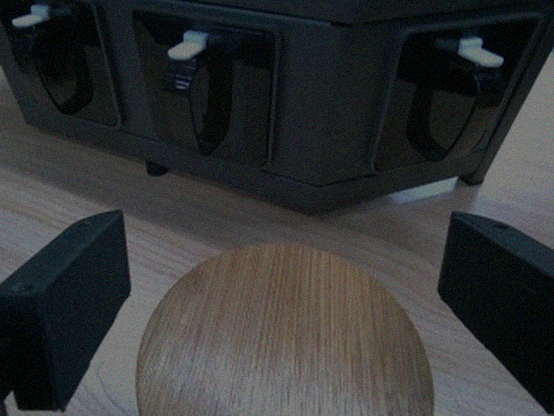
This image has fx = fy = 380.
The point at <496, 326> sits 8 centimeters from the camera.
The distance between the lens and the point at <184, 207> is 23 centimeters.
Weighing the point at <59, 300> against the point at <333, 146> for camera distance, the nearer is the point at <59, 300>.
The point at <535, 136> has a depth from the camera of 31 centimeters.
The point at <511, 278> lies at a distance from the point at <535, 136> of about 29 centimeters.
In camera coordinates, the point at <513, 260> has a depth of 8 centimeters.
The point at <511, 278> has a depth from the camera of 8 centimeters.
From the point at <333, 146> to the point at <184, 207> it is 10 centimeters.
